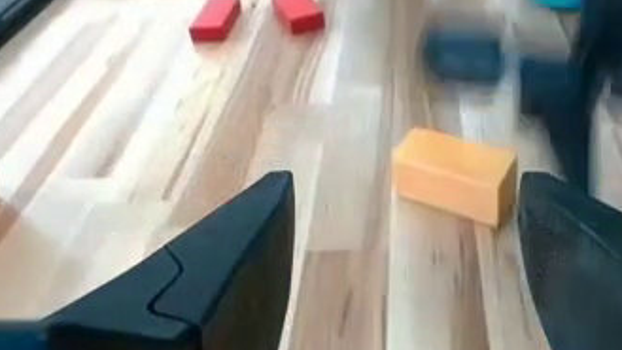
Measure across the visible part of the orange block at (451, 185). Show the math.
Physical span: about 4.0 cm
Edges: (445, 212), (463, 139)
Span in the image = sqrt((463 - 445)^2 + (212 - 139)^2) = 75 px
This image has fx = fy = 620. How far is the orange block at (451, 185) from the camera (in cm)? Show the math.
Depth = focal length * physical span / span in the image = 620 * 4.0 / 75 = 33.1 cm
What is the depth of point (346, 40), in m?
0.502
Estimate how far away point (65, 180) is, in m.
0.386
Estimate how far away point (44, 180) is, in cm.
38.8
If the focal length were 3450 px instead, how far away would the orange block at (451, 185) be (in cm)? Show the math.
Depth = focal length * physical span / span in the image = 3450 * 4.0 / 75 = 184.0 cm
